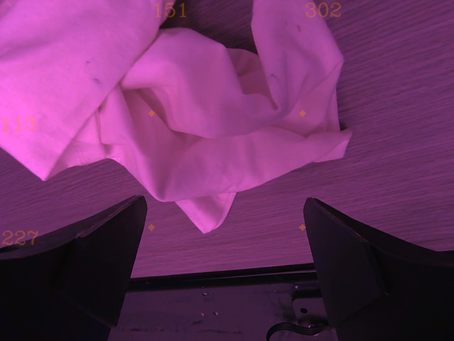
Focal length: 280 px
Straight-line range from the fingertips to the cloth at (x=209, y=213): 9.3 centimeters.
